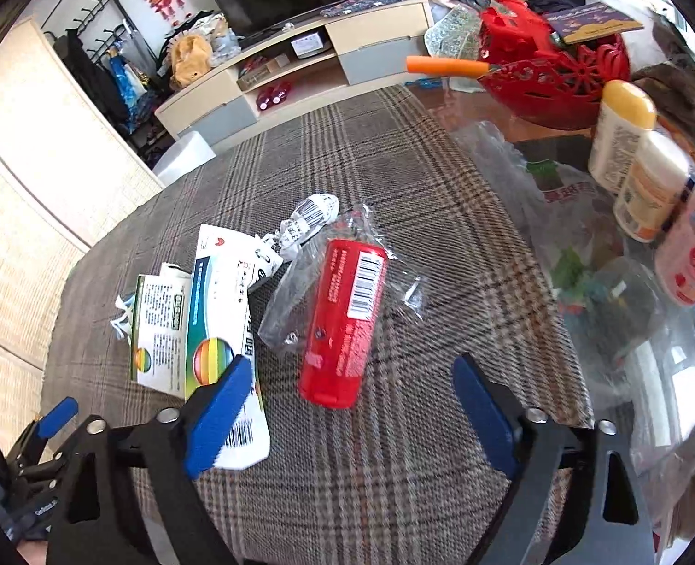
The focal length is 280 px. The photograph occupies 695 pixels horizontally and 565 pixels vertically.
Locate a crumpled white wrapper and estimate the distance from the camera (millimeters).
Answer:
(304, 220), 226 millimeters

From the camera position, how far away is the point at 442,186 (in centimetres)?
22.5

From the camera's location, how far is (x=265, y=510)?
139 mm

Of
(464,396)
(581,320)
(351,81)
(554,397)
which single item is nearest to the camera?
(464,396)

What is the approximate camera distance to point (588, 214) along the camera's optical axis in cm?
24.2

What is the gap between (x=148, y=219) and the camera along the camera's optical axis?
0.417 metres

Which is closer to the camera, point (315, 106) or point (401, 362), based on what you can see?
point (401, 362)

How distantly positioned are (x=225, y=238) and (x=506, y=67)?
284mm

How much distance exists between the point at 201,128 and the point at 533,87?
157.9cm

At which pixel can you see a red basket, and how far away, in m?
(553, 81), 0.152 m

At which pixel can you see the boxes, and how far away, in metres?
(203, 330), 0.159 metres

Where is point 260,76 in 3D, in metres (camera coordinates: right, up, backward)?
(-0.446, 1.052, -1.118)

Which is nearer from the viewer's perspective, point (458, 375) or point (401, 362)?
point (458, 375)

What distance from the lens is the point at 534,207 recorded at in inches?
11.52

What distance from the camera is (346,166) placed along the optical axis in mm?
281

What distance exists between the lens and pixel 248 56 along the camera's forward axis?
3.402 ft

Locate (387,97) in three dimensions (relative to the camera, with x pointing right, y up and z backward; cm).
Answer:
(5.6, 26.7, -34.3)

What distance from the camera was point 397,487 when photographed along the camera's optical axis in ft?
0.421

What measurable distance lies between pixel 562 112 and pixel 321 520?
1.269 ft

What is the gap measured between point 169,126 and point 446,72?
157.2 centimetres

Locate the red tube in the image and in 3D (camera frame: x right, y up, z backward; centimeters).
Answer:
[346,321], at (-0.1, -2.0, -14.6)
